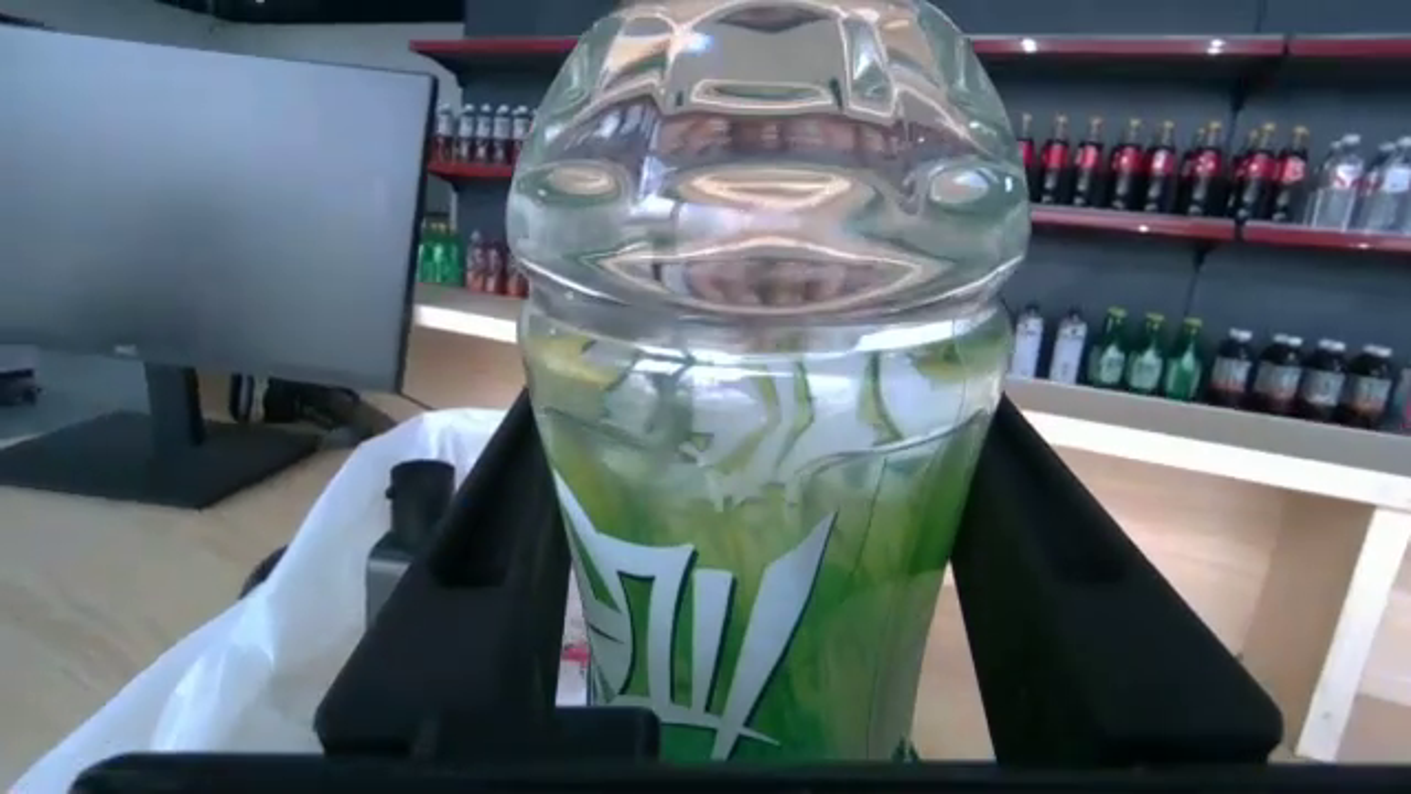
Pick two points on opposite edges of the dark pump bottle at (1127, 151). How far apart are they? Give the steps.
Physical size: about 20.0 cm
Edges: (1124, 209), (1129, 120)
Size in pixels = sqrt((1129 - 1124)^2 + (209 - 120)^2) = 89 px
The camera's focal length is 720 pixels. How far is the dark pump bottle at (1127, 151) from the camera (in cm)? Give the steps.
Depth = focal length * physical size / size in pixels = 720 * 20.0 / 89 = 161.8 cm
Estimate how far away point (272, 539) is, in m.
0.576
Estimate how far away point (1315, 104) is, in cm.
151.8
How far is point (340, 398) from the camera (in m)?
0.856
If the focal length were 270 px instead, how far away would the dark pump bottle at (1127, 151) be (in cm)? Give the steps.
Depth = focal length * physical size / size in pixels = 270 * 20.0 / 89 = 60.7 cm
